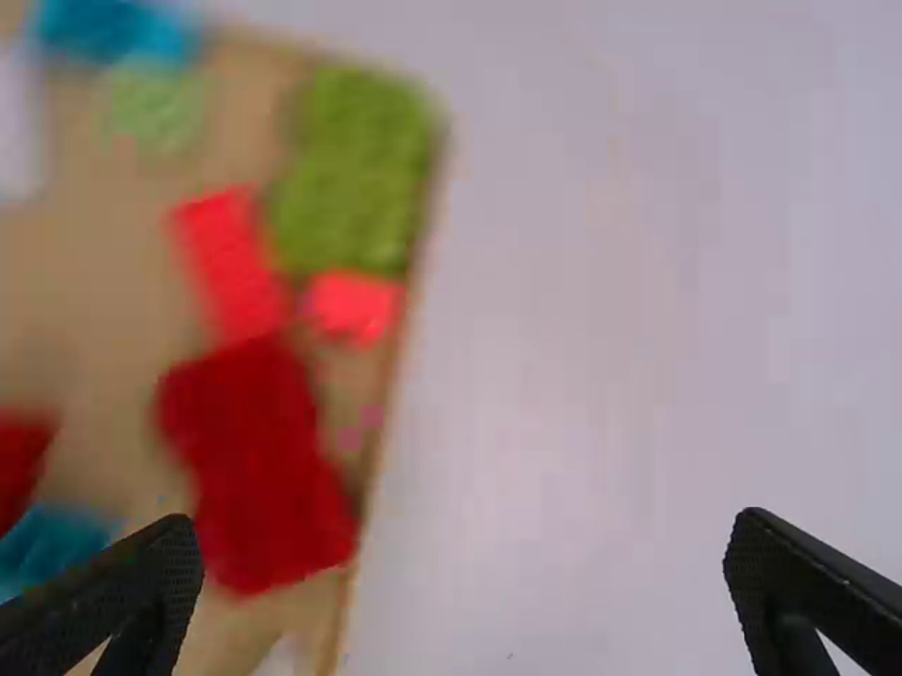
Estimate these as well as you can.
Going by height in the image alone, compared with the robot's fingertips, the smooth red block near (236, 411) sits higher.
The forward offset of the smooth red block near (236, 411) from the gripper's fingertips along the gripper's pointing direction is 0.12 m.
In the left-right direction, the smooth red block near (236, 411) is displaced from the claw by 0.09 m to the left.
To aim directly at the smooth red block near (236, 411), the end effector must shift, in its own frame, down.
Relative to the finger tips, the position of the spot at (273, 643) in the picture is lower.
